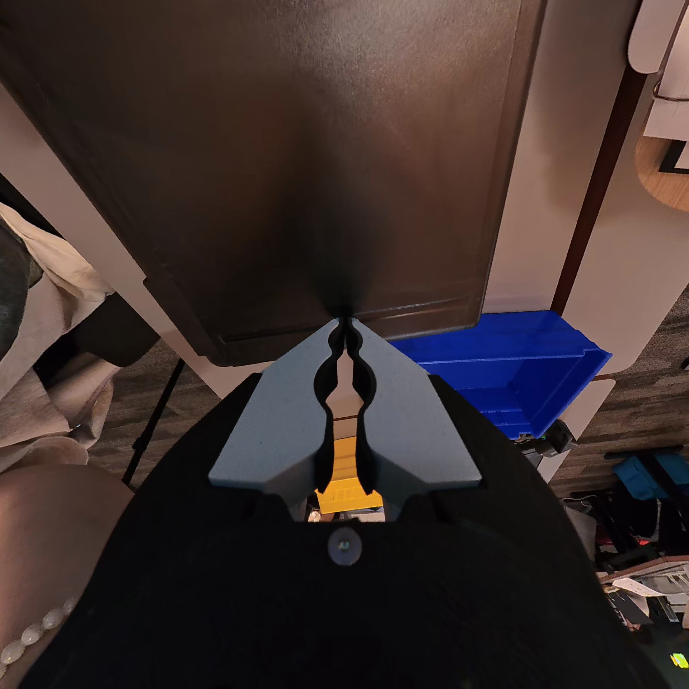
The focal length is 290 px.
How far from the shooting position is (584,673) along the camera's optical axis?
0.123ft

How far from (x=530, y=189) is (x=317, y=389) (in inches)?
13.91

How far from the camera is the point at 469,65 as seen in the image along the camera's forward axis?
87mm

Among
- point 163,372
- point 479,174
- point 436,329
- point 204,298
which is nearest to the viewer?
point 479,174

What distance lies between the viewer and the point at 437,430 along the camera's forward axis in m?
0.075

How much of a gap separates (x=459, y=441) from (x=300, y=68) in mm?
115

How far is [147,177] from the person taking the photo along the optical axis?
0.341 feet

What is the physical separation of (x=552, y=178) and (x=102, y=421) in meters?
0.871

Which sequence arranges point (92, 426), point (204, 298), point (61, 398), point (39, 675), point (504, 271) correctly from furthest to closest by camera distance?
point (92, 426) > point (61, 398) > point (504, 271) > point (204, 298) > point (39, 675)

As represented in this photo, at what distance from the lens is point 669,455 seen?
2446 mm

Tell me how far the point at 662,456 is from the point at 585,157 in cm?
346.0

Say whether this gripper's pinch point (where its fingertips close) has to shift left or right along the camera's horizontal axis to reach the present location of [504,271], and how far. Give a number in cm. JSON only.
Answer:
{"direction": "right", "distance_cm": 21.1}

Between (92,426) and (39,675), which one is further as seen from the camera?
(92,426)

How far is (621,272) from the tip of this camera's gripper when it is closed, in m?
0.449

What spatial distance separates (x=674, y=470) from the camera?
2.379 metres

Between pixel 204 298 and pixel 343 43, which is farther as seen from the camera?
pixel 204 298

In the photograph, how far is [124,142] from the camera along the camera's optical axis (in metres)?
0.096

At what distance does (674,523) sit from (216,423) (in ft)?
13.369

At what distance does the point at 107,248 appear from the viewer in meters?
0.340

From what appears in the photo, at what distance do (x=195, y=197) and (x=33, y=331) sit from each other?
50.1 cm

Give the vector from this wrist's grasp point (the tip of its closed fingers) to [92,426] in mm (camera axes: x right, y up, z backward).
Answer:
(-519, -184, -442)

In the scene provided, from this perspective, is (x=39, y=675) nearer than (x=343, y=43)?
Yes

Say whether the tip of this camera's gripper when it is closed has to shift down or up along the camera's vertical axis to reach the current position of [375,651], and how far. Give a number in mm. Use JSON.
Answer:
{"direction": "down", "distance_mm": 56}

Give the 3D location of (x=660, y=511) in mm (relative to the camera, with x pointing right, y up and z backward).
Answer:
(2953, -1563, -2705)

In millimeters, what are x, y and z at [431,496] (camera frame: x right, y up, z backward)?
(18, -32, -62)

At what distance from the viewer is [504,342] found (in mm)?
374

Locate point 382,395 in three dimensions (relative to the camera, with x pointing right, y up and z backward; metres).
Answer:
(0.011, -0.015, -0.086)
